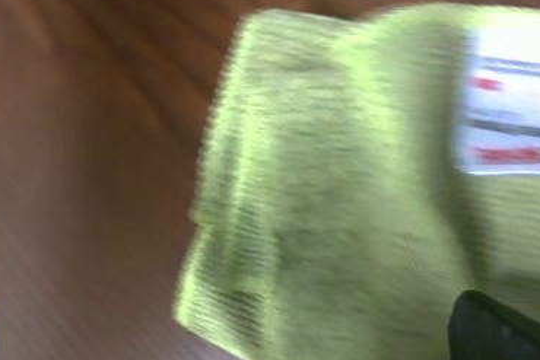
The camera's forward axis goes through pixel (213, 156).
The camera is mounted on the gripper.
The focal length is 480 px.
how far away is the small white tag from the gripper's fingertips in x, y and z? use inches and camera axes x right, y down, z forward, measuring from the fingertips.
(3.4, -2.4, 1.4)
